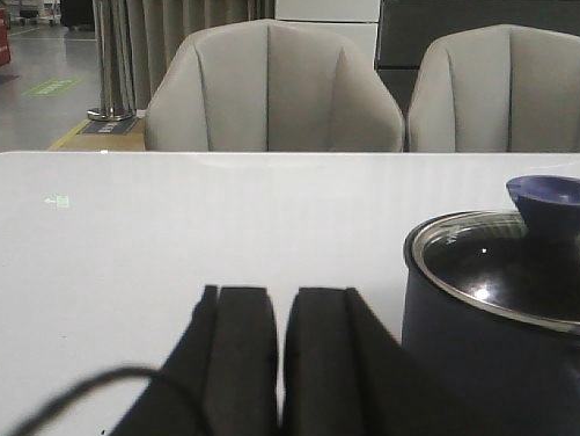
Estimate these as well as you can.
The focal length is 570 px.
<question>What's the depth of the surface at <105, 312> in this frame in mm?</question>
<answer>Roughly 466 millimeters</answer>
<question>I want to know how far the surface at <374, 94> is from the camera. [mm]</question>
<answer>Roughly 1071 millimeters</answer>
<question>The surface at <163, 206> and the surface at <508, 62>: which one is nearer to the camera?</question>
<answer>The surface at <163, 206></answer>
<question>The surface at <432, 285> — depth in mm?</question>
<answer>Roughly 345 millimeters</answer>
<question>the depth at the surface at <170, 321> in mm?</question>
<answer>Roughly 457 millimeters</answer>
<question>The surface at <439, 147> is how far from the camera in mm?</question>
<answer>Roughly 1109 millimeters</answer>
